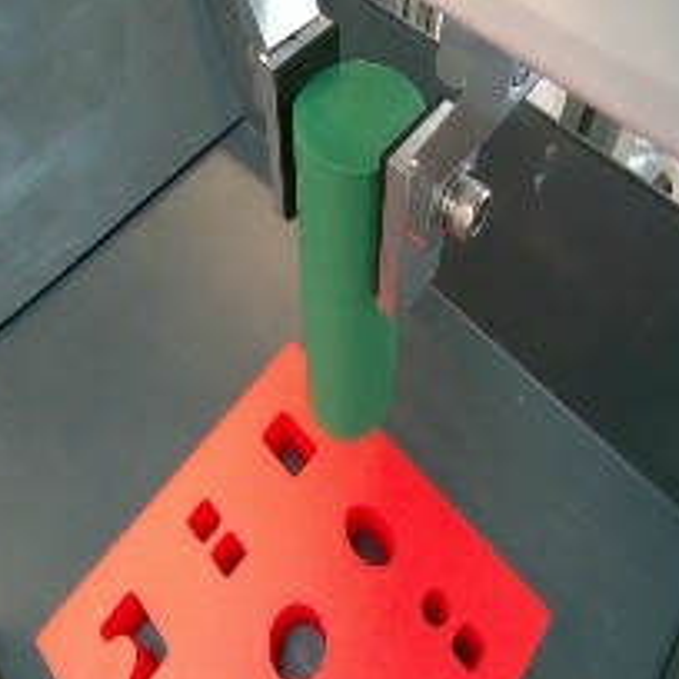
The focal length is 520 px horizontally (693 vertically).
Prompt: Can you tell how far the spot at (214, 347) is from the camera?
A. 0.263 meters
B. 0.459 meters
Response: B

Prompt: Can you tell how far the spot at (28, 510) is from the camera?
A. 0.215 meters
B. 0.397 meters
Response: B

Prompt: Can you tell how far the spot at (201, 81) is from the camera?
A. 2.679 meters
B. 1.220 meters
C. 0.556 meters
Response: C

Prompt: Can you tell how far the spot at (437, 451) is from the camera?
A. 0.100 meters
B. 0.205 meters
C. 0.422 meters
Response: C

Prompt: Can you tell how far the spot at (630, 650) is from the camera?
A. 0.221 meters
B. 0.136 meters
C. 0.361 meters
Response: C

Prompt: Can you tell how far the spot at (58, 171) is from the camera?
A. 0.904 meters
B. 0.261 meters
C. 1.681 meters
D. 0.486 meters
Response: D

